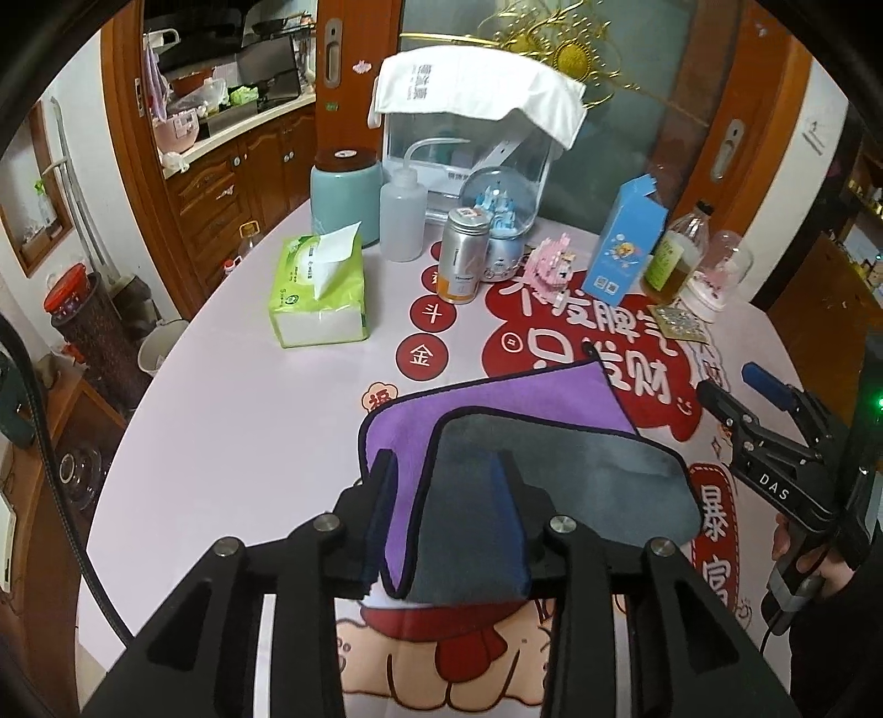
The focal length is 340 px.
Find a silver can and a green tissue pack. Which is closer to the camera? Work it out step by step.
Silver can: pixel (464, 255), depth ≈ 36.0 cm
Green tissue pack: pixel (319, 290), depth ≈ 31.3 cm
Depths: 31.3 < 36.0
Answer: green tissue pack
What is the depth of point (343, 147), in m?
0.39
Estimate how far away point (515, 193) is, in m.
0.38
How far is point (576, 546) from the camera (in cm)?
6.9
